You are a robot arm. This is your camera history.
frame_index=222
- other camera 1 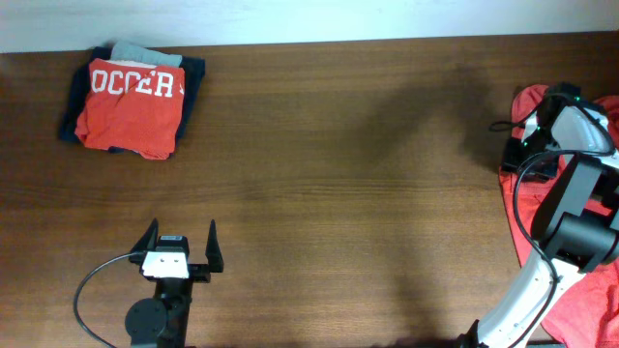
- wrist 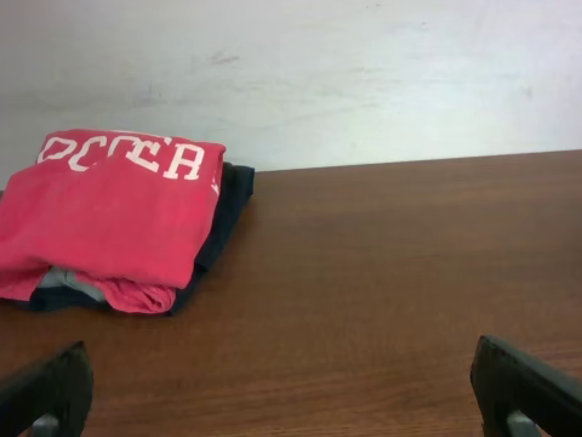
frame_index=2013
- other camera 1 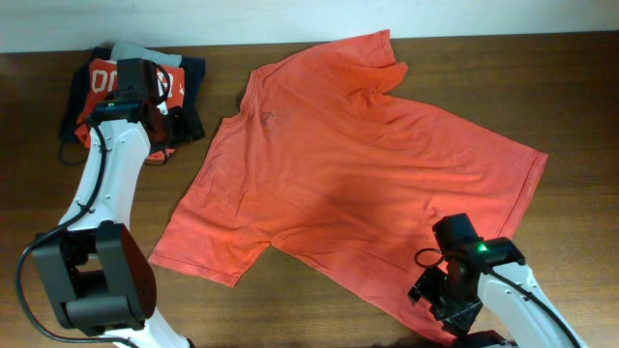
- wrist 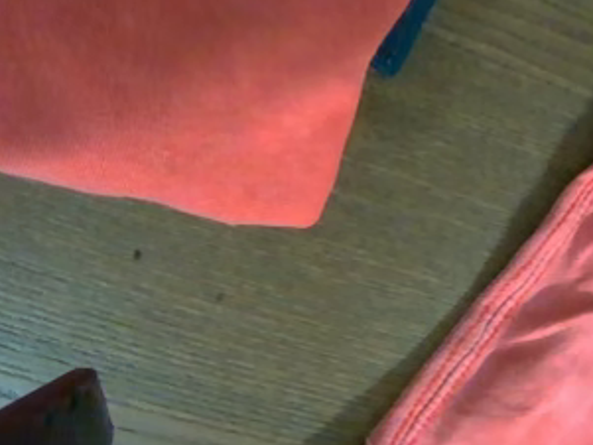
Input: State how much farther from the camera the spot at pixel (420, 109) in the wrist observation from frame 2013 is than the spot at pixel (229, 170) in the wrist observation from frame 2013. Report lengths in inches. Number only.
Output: 1.9
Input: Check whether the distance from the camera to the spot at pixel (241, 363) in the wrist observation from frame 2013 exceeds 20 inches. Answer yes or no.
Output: no
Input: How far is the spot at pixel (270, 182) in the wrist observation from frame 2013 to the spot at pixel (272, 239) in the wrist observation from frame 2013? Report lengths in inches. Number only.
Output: 2.3
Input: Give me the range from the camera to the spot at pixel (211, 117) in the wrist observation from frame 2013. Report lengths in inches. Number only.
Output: 5.9
